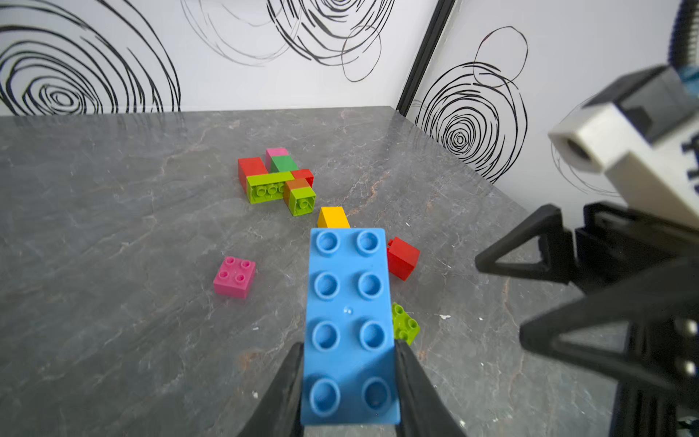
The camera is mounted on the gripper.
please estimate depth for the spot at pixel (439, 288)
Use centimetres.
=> around 34.3 cm
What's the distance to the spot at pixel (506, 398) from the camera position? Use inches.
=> around 10.5 in
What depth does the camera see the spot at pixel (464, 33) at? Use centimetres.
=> around 63.7 cm
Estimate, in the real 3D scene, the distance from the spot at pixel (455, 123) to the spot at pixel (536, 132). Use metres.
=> around 0.199 m
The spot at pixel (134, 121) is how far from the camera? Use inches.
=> around 15.5 in
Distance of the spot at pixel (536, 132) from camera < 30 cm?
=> nope
